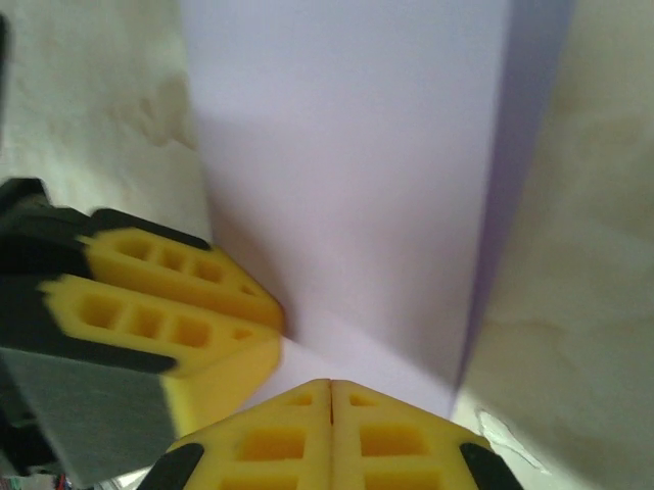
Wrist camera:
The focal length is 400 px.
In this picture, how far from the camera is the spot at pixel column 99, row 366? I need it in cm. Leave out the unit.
8.9
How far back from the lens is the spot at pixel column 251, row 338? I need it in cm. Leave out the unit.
11.6
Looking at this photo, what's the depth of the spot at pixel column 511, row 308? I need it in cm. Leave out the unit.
8.6
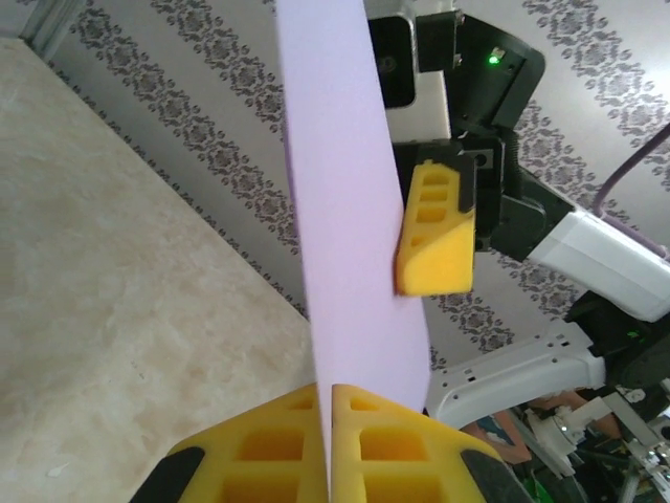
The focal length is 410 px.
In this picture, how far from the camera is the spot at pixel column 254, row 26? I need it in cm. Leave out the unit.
66.4
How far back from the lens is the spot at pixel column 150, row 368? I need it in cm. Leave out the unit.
41.8
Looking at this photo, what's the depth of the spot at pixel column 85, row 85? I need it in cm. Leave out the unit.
73.4
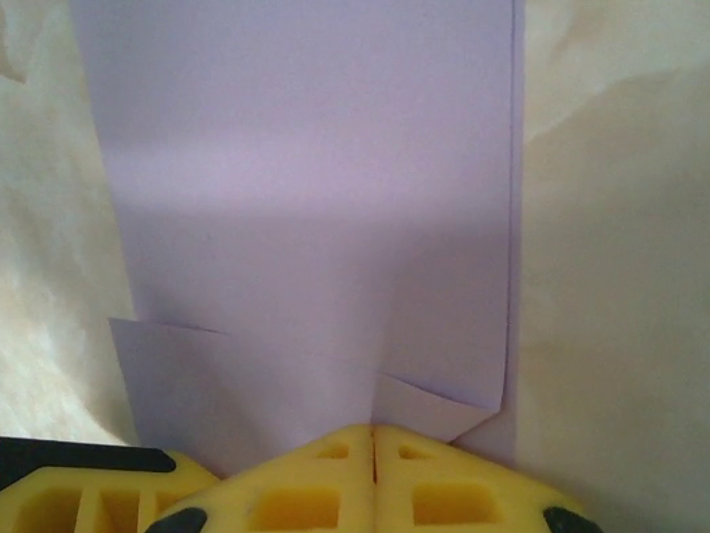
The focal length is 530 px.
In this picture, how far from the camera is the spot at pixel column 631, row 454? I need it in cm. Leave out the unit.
6.5
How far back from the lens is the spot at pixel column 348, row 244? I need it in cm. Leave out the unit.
8.5
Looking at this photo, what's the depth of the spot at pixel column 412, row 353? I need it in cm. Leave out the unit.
8.3
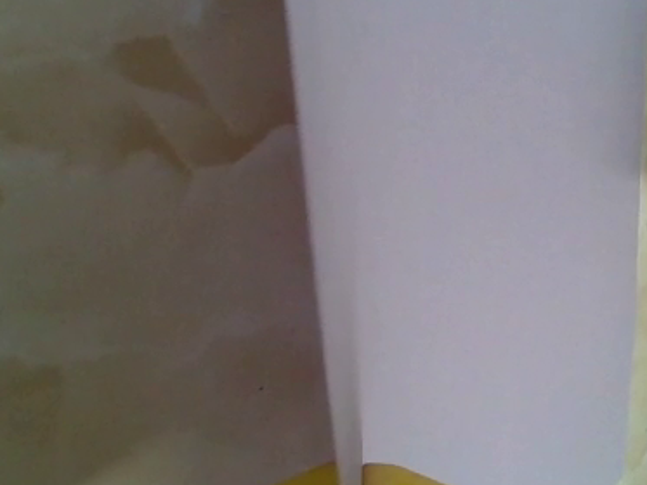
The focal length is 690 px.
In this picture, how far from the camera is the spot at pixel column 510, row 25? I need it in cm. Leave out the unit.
15.0
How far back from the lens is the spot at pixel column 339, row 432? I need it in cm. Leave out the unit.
13.5
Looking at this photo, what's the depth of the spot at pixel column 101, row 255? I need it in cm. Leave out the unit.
9.8
